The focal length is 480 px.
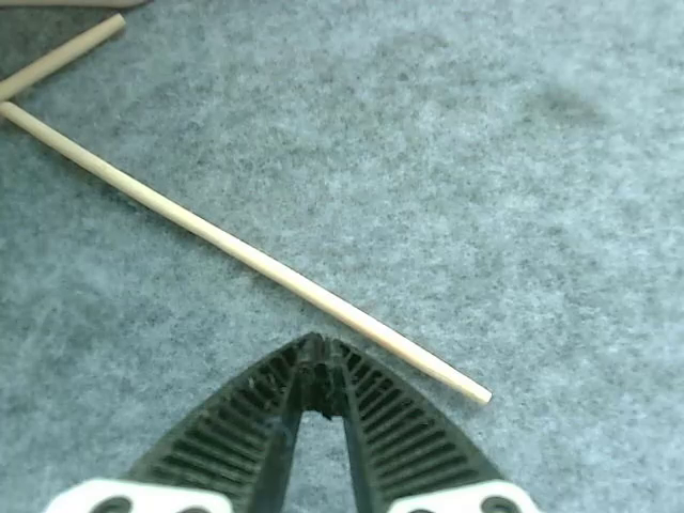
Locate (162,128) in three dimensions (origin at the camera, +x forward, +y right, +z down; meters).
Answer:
(0.172, -0.068, -0.046)

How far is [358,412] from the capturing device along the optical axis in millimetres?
97

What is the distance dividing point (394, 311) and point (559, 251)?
5.6 centimetres

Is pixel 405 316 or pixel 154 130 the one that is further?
pixel 154 130

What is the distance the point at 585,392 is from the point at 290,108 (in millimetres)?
133

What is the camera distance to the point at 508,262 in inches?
6.04

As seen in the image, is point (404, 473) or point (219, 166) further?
point (219, 166)

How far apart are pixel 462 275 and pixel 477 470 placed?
7.8 cm

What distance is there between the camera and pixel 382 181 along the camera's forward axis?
0.533 ft

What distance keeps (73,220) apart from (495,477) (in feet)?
0.501

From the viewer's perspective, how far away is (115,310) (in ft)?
0.507

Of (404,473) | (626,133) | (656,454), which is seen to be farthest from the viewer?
(626,133)

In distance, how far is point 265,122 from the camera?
0.170 metres

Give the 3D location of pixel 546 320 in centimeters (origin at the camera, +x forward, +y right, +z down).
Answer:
(14.8, 5.9, 1.9)

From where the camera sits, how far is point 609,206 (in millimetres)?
156

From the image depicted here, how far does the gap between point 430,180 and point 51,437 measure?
0.143m

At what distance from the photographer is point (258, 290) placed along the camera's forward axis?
155 millimetres

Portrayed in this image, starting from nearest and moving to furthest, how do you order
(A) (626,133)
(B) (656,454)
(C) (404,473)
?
(C) (404,473)
(B) (656,454)
(A) (626,133)

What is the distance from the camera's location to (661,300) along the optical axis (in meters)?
0.148

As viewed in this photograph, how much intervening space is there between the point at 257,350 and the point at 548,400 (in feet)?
0.291

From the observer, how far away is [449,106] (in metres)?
0.169

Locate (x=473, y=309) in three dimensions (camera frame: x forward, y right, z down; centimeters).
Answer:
(15.0, 3.7, 1.6)

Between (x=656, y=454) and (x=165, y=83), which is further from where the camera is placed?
(x=165, y=83)
